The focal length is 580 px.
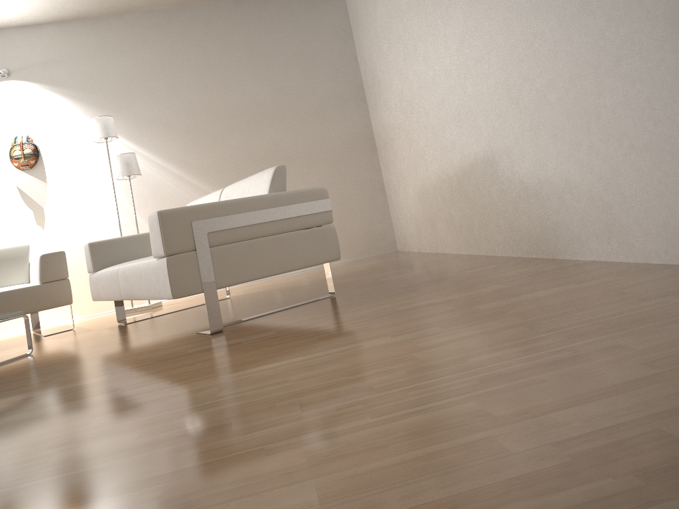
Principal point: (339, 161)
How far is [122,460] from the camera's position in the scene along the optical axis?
1.10 metres

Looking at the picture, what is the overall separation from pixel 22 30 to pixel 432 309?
5.11 metres

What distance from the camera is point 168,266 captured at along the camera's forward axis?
8.20 feet

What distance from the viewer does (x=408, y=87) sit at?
450 cm

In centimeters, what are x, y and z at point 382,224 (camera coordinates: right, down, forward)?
(43, 62, 576)

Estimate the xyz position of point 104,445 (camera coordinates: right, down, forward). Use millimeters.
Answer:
(-495, 599, 1224)

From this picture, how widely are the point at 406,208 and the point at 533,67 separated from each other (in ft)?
8.84

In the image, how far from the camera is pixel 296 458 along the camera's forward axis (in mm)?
944

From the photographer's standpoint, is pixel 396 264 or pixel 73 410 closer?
pixel 73 410

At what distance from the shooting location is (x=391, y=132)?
5219 mm

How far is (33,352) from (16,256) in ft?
5.21

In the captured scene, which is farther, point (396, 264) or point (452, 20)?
point (396, 264)

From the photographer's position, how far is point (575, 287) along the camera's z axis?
6.36 feet

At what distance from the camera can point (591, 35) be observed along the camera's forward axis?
7.22 feet

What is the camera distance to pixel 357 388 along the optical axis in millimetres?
1272

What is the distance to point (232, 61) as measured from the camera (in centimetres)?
577

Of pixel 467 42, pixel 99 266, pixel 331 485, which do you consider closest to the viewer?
pixel 331 485

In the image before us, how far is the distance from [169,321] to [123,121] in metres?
2.66

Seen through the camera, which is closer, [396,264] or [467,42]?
[467,42]

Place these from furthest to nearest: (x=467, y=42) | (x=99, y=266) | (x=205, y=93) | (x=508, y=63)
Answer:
1. (x=205, y=93)
2. (x=99, y=266)
3. (x=467, y=42)
4. (x=508, y=63)

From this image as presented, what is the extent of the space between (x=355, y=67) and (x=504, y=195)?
309 cm

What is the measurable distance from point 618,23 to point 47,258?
390cm

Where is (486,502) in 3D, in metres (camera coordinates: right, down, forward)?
(0.17, 0.40, 0.69)
